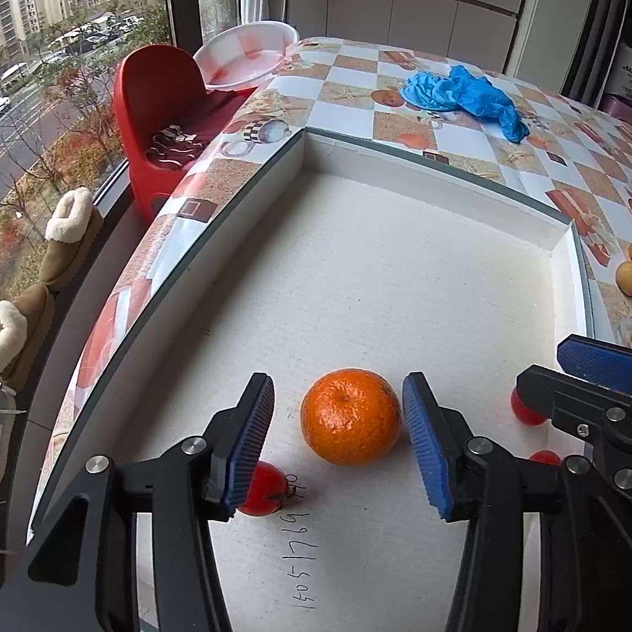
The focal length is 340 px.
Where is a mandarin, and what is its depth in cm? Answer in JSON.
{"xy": [350, 424], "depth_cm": 11.1}
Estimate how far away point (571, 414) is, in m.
0.088
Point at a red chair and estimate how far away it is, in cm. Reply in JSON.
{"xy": [159, 106], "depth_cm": 67.0}
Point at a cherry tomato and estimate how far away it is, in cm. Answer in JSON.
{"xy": [262, 490], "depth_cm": 10.6}
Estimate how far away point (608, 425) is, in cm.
7.1
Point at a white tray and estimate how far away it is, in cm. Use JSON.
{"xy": [423, 166], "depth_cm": 21.6}
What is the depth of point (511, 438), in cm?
14.3
